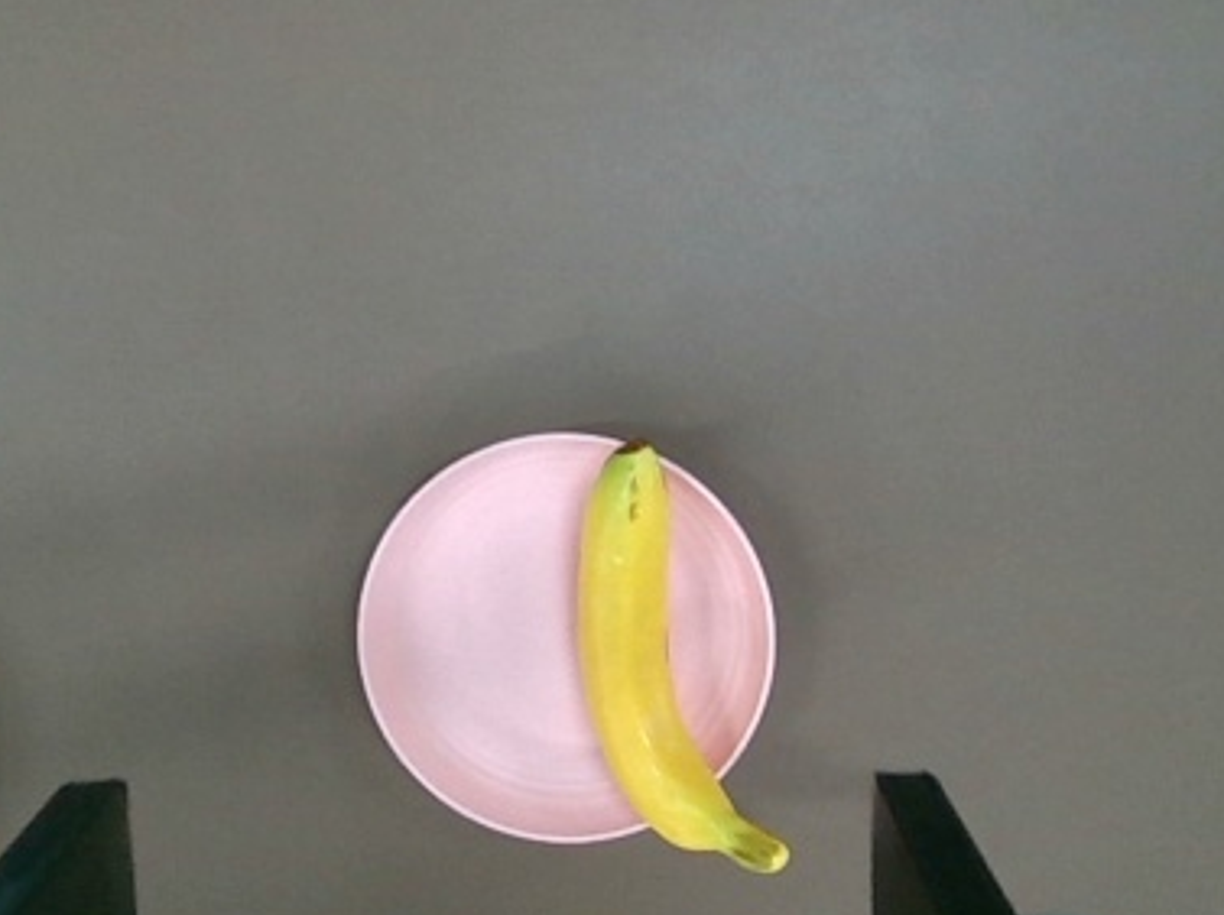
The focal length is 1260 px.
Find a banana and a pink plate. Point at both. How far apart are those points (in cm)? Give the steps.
Banana: at (624, 556), depth ≈ 56.8 cm
Pink plate: at (472, 679), depth ≈ 61.4 cm
Gap across the image ≈ 10.0 cm
Depth gap = 61.4 − 56.8 = 4.6 cm
Straight-line distance = √(gap across the image² + depth gap²) = √(10.0² + 4.6²) = 11.0 cm
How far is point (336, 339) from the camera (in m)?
0.612
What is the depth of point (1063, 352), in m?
0.594
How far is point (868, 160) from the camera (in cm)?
59.3
